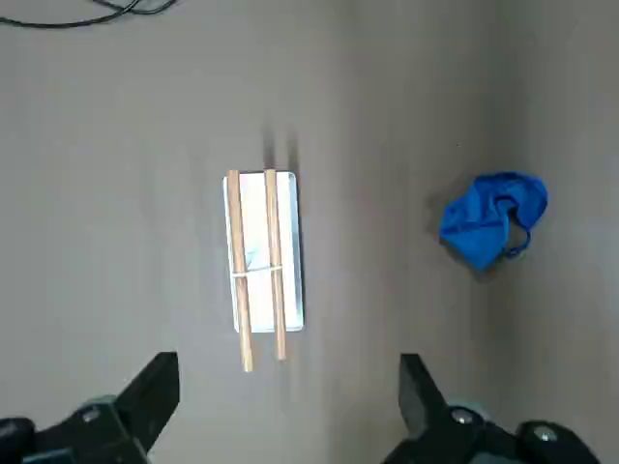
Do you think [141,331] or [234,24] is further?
[141,331]

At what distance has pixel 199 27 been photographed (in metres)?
0.529

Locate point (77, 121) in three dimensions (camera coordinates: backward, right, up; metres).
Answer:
(-0.545, -0.342, 0.170)

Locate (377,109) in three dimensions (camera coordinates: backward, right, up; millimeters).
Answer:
(-545, 97, 186)

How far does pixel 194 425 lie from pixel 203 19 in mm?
623

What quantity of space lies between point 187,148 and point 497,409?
0.639 m

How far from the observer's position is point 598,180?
560 mm

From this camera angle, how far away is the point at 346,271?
57.5 centimetres

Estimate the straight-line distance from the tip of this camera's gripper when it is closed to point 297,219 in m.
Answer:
0.412

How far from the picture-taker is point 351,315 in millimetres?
584

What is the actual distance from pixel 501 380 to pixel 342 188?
0.400m

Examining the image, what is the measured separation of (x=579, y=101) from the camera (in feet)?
1.784

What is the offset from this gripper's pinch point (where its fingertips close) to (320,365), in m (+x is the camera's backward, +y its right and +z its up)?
(-0.439, 0.023, -0.153)

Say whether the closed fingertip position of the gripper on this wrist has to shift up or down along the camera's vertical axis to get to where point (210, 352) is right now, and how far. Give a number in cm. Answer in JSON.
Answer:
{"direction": "down", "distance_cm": 13.1}

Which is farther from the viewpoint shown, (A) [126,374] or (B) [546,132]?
(A) [126,374]

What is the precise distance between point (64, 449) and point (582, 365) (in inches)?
28.55

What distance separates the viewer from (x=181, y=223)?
0.565 m

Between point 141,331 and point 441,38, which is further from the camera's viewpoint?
point 141,331

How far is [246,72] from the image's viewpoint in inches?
21.16

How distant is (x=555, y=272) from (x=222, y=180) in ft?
1.736

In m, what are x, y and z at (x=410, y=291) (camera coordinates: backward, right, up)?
(-0.580, 0.154, -0.084)

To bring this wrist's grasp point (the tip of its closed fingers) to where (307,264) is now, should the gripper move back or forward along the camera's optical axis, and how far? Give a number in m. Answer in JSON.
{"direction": "forward", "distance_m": 0.418}

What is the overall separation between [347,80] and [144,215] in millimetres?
360

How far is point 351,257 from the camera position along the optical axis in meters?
0.573

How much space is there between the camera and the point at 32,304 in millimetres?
580
